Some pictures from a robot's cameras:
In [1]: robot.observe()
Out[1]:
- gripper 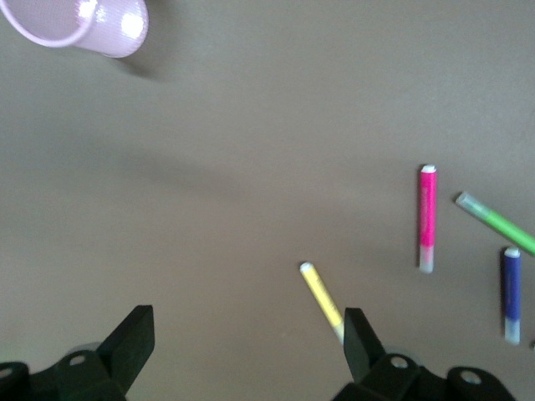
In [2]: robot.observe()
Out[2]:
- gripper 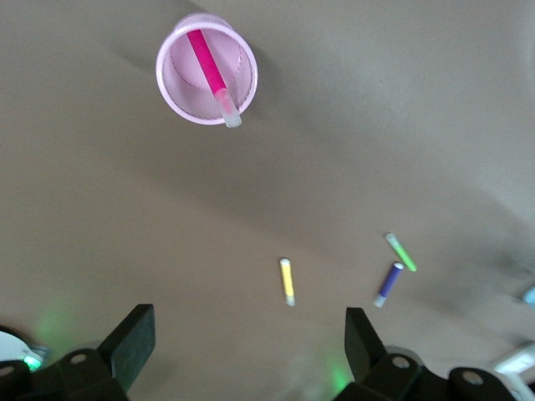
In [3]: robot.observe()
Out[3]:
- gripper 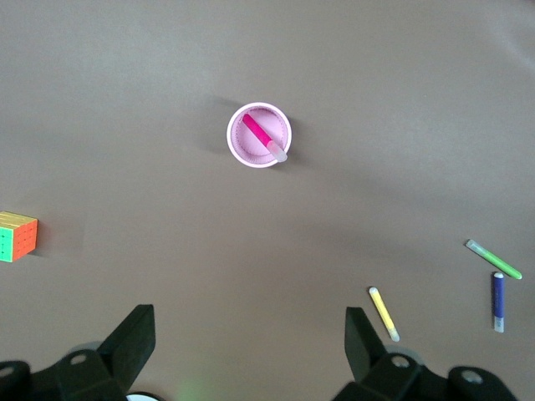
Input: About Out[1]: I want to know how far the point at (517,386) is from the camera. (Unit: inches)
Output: Approx. 17.3 in.
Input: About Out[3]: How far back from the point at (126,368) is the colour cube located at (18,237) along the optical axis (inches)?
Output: Approx. 16.4 in.
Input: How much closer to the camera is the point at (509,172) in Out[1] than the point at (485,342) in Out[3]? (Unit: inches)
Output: 12.0 in.
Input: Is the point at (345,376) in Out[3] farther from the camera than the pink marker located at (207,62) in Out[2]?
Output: Yes.
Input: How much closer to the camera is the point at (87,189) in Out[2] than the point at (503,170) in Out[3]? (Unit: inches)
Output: 5.4 in.
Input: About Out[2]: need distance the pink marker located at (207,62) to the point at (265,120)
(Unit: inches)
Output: Approx. 5.0 in.
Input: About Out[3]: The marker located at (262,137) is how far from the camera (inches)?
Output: Approx. 18.8 in.
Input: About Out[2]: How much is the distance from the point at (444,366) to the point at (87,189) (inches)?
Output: Approx. 44.5 in.
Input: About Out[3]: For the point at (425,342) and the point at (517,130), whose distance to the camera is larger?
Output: The point at (425,342).
